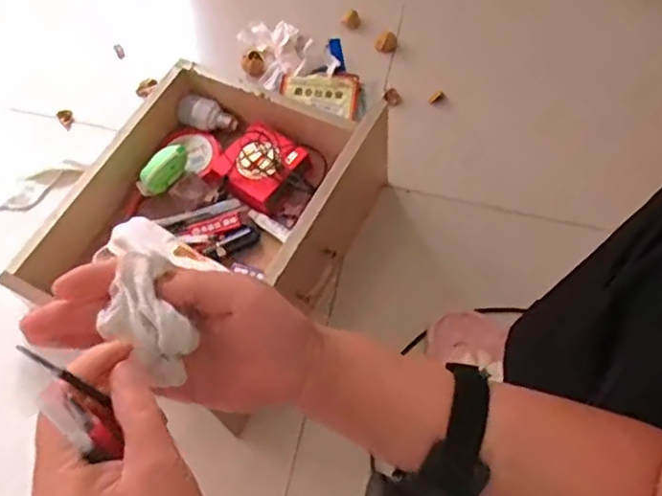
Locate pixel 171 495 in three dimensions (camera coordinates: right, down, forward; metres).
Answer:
(-0.071, 0.111, 0.283)

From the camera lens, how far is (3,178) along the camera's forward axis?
0.844m

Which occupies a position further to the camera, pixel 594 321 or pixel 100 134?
pixel 100 134

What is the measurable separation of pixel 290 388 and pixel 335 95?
63.0cm

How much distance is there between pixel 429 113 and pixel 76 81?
0.517m

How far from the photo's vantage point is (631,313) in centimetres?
43.8

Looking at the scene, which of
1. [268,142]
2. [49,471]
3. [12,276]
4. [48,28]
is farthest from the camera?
[48,28]

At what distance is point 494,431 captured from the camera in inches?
14.52

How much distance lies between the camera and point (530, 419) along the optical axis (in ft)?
1.197

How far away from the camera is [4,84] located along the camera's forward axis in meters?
0.905

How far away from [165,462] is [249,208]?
53.6 centimetres

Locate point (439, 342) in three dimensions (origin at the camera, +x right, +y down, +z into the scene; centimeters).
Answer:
(12.6, 11.0, 73.4)

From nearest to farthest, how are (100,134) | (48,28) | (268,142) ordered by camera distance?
(268,142), (100,134), (48,28)

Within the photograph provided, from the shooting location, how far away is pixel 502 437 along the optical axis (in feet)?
1.204

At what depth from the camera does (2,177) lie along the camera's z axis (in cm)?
84.4

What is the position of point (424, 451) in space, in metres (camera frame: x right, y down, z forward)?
(0.054, 0.117, 0.362)

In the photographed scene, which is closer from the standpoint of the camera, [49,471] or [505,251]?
[49,471]

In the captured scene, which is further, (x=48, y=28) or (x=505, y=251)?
(x=48, y=28)

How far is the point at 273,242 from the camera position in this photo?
31.25 inches

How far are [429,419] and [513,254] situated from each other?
52.7 centimetres

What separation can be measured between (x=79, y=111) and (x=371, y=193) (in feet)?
1.428

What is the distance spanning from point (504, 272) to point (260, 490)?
42.0 cm

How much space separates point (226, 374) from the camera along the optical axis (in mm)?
356
